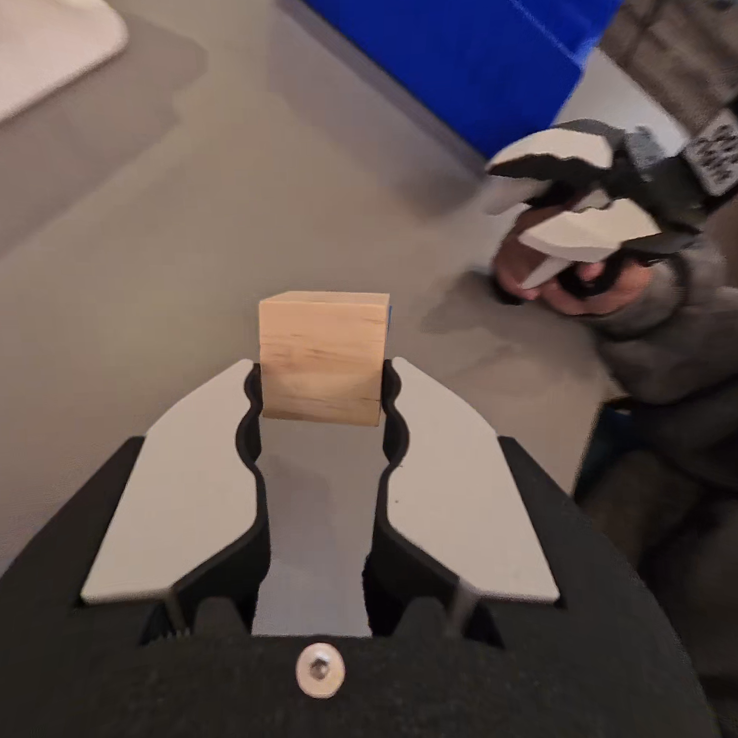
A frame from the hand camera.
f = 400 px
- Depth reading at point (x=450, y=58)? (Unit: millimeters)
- 365 mm
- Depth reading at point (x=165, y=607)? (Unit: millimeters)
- 56 mm
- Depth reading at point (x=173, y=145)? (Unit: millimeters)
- 285 mm
